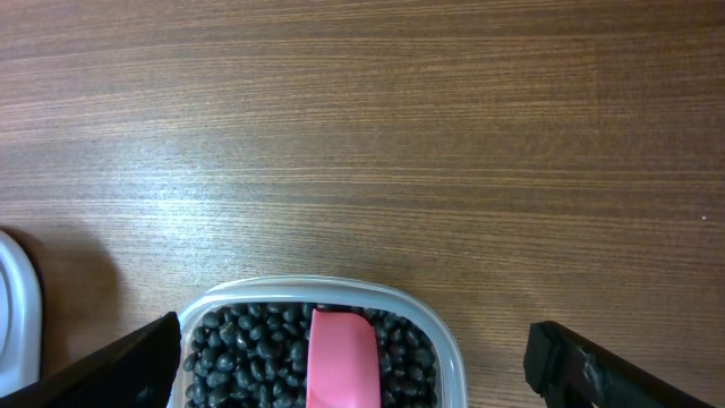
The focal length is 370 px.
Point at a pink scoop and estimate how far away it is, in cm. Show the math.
Pixel: (343, 374)
Edge pixels: (308, 359), (377, 359)
Apparent size = 377 - 308 = 69 px
Physical size ≈ 3.6 cm
Distance = focal length * physical size / apparent size = 370 * 3.6 / 69 = 19.3 cm
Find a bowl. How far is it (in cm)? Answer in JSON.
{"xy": [318, 289], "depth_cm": 18.6}
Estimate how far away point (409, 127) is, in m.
0.26
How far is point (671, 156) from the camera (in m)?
0.22
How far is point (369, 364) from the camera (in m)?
0.18
